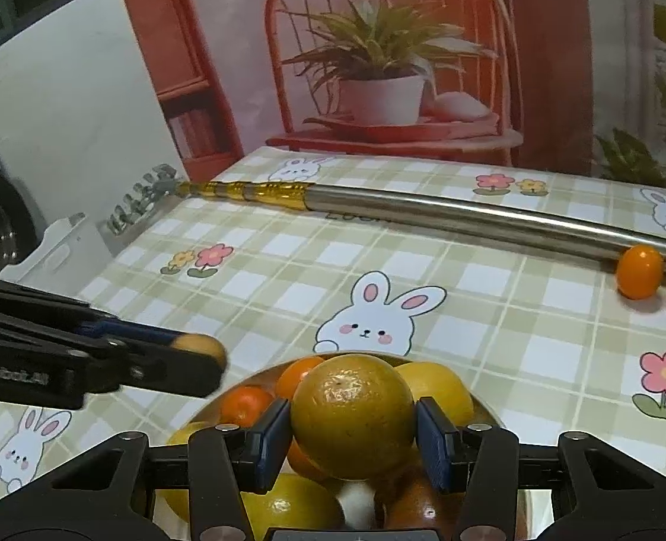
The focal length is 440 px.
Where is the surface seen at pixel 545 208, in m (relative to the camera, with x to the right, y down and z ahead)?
(0.203, -0.062, 0.389)

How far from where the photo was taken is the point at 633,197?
37.7cm

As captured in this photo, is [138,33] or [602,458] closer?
[602,458]

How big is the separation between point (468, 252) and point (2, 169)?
1.615m

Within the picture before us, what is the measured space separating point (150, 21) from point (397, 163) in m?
0.641

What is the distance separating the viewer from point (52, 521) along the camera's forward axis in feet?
0.167

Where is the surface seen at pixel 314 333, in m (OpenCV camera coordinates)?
(-0.014, 0.047, 0.329)

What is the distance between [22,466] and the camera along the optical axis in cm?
28.9

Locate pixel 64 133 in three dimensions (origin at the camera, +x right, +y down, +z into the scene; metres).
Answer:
(-0.890, -0.467, 1.229)

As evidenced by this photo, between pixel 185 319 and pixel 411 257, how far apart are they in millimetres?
206

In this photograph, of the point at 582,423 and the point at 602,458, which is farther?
the point at 582,423

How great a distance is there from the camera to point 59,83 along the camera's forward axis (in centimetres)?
114.0

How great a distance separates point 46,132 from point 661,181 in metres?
1.644

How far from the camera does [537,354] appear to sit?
0.261 meters

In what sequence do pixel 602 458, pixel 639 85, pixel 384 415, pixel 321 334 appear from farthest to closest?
pixel 639 85 > pixel 321 334 > pixel 384 415 > pixel 602 458

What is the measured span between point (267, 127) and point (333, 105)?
0.155 meters

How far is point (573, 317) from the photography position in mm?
276

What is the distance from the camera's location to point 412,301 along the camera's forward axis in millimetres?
331

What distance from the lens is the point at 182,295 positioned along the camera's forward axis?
1.356 ft

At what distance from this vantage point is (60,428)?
317mm

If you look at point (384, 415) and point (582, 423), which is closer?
point (384, 415)

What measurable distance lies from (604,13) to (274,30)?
52.8cm

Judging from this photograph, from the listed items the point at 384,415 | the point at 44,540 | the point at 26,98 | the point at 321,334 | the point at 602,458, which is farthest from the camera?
the point at 26,98
